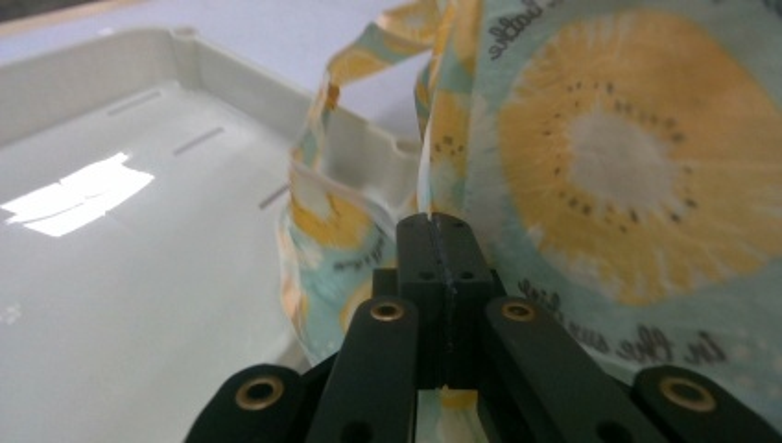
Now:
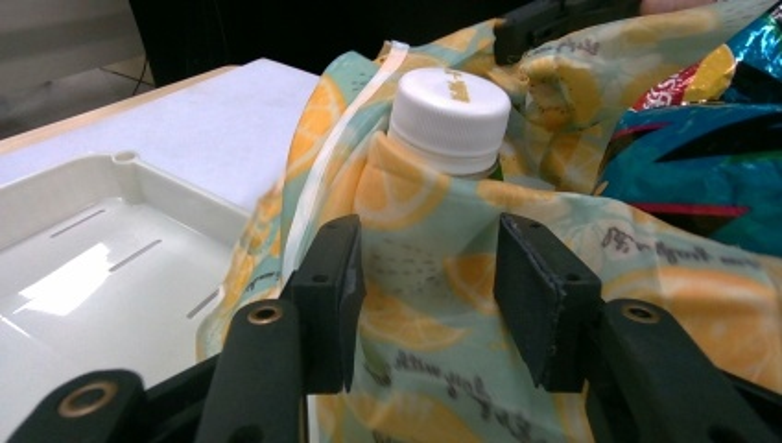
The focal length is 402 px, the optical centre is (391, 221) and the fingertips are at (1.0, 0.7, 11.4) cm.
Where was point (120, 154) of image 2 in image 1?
[179, 28]
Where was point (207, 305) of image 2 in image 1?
[278, 197]
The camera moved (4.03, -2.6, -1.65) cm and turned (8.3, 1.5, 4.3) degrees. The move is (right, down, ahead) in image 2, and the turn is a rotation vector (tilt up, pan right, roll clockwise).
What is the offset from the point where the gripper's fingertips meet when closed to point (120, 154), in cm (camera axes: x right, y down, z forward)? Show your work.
Match in image 1: (179, 28)
Lens distortion: small
Corrected for the turn = (179, 28) rotated by (-8.3, -1.5, -4.3) degrees = (166, 109)
Shift in x = 166 − 120 = 46 px
Pixels from centre = 166 − 391 = -225 px
Depth = (focal length × move right − pixels from centre × move ahead) ÷ shift = (402 × 4.03 − (-225) × (-1.65)) ÷ 46 = (1620.06 − 371.25) ÷ 46 = 1248.81 ÷ 46 = 27.1 cm
Right of the camera ≈ -18.4 cm
Down from the camera ≈ -4.6 cm
From the fingertips = (right, down, depth) − fingertips = (-18.4, -4.6, 27.1) − (1.0, 0.7, 11.4) = (-19.4, -5.3, 15.7) cm
Between the fingers? no
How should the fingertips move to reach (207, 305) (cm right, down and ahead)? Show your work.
Match in image 1: (278, 197)
Lens distortion: small
Corrected for the turn = (278, 197) rotated by (-8.3, -1.5, -4.3) degrees = (267, 264)
Shift in x = 267 − 207 = 60 px
Pixels from centre = 267 − 391 = -124 px
Depth = (focal length × move right − pixels from centre × move ahead) ÷ shift = (402 × 4.03 − (-124) × (-1.65)) ÷ 60 = (1620.06 − 204.6) ÷ 60 = 1415.46 ÷ 60 = 23.6 cm
Right of the camera = (x − centre x) × depth ÷ focal length = (207 − 391) × 23.6 ÷ 402 = -10.8 cm
Down from the camera = (y − centre y) × depth ÷ focal length = (305 − 221) × 23.6 ÷ 402 = 4.9 cm
From the fingertips = (right, down, depth) − fingertips = (-10.8, 4.9, 23.6) − (1.0, 0.7, 11.4) = (-11.8, 4.2, 12.2) cm
Between the fingers? no
